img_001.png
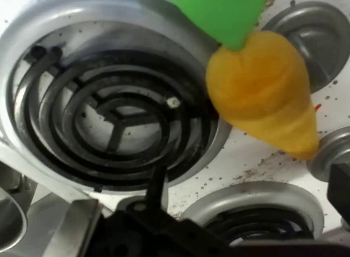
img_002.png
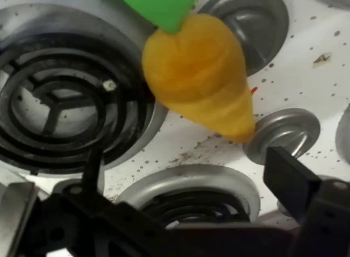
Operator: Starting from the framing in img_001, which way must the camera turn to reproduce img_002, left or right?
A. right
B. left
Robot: A
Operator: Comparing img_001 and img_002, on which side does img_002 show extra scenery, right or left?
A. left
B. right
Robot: B
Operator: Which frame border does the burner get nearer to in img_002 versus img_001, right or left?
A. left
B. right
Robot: A
